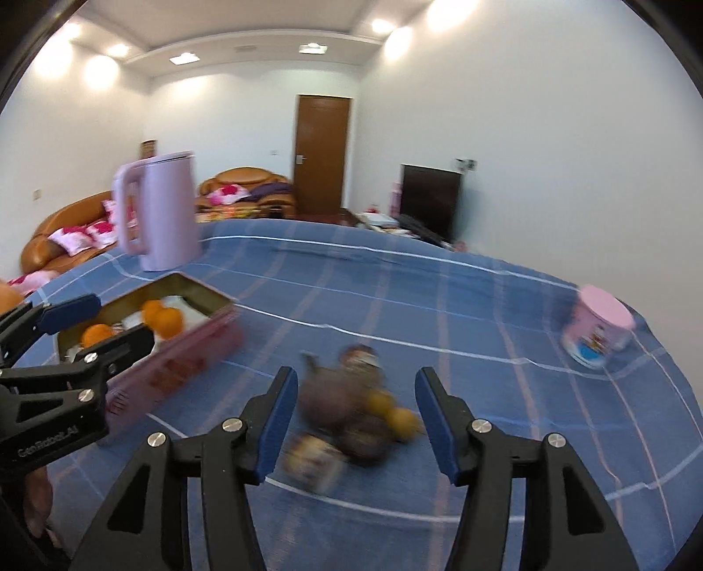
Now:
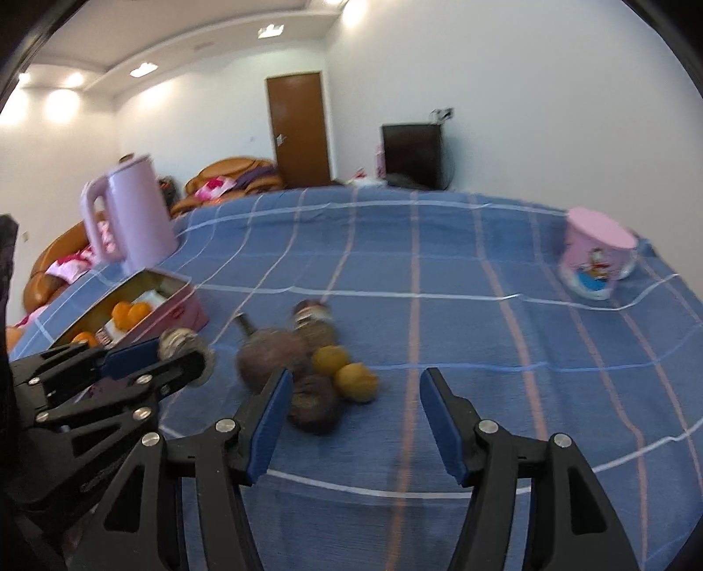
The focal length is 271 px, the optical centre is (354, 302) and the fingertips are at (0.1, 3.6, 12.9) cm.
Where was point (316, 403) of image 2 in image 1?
[370, 440]
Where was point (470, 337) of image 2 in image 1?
[489, 393]
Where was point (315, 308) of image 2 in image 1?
[364, 354]
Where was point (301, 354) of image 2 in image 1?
[360, 396]
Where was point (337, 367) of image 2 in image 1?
[385, 410]
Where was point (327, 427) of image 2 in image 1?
[377, 461]
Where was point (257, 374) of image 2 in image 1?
[322, 412]
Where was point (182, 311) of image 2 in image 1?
[223, 331]
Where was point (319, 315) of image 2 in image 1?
[370, 361]
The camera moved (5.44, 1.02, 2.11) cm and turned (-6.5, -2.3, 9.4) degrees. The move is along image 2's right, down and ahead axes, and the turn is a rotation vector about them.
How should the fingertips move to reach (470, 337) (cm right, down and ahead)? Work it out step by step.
Match in image 1: (489, 393)
Lens distortion: too large to triangulate
Depth ≈ 20.5 cm
Right of the camera ≈ 9.4 cm
Down from the camera ≈ 2.8 cm
From the fingertips = (right, down, depth) - fingertips = (9.4, 2.8, 20.5) - (0.1, 3.6, 12.9) = (9.3, -0.8, 7.6) cm
Between the fingers? no
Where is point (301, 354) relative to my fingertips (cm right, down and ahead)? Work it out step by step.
Match in image 1: (360, 396)
Lens distortion: small
With the camera's turn undone = (360, 396) rotated by (6.5, 2.3, -9.4) degrees = (383, 360)
Disparity in x = 383 - 301 = 82 px
Pixels from centre = 383 - 354 = 29 px
Depth = (focal length * move right - pixels from centre * move ahead) / disparity = (271 * 5.44 - 29 * 2.11) / 82 = (1474.24 - 61.19) / 82 = 1413.05 / 82 = 17.2 cm
Right of the camera = (x - centre x) * depth / focal length = (301 - 354) * 17.2 / 271 = -3.4 cm
Down from the camera = (y - centre y) * depth / focal length = (354 - 302) * 17.2 / 271 = 3.3 cm
From the fingertips = (right, down, depth) - fingertips = (-3.4, 3.3, 17.2) - (0.1, 3.6, 12.9) = (-3.5, -0.3, 4.3) cm
Between the fingers? no
